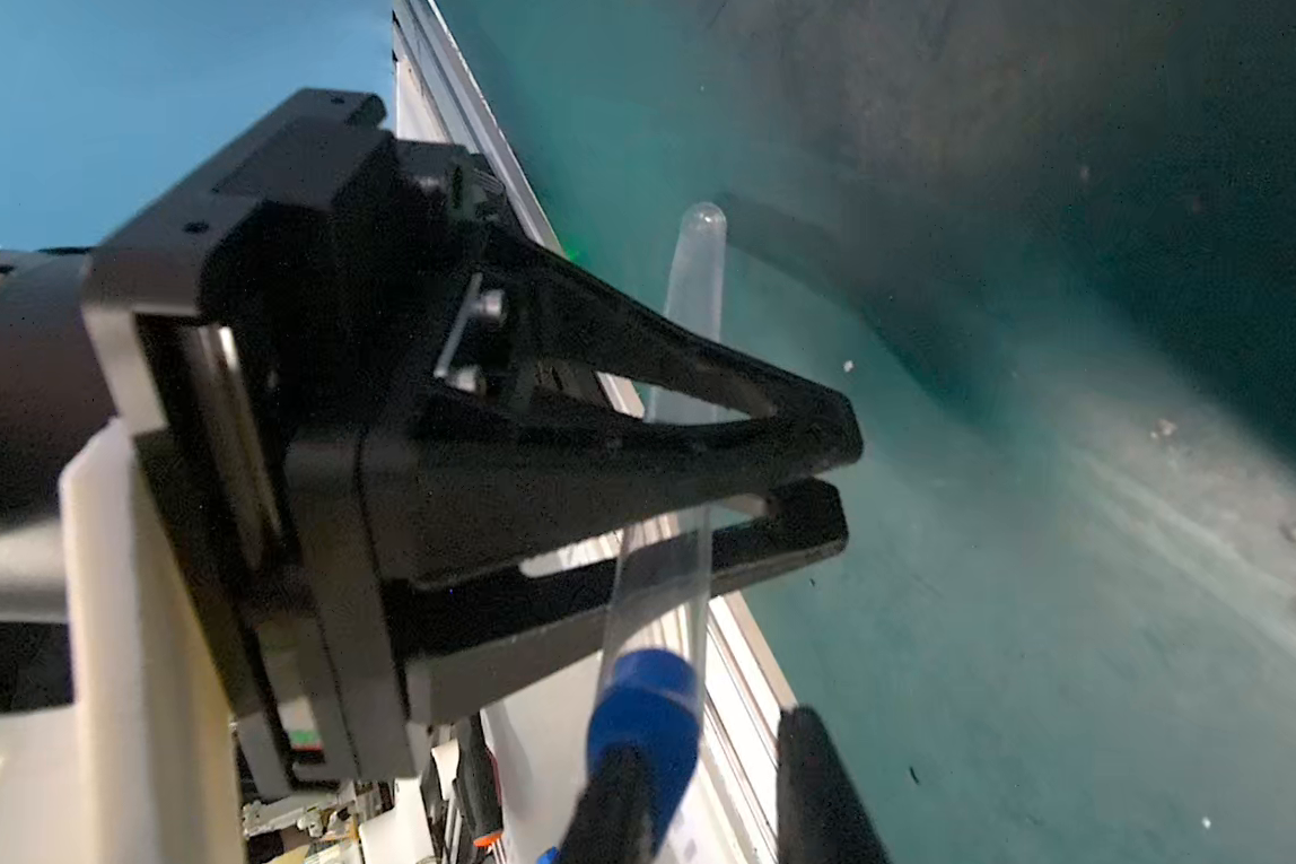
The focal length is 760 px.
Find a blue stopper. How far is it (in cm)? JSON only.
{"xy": [645, 697], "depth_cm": 9.4}
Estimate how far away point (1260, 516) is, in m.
0.111
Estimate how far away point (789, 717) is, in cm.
8.6
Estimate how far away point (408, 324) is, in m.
0.116
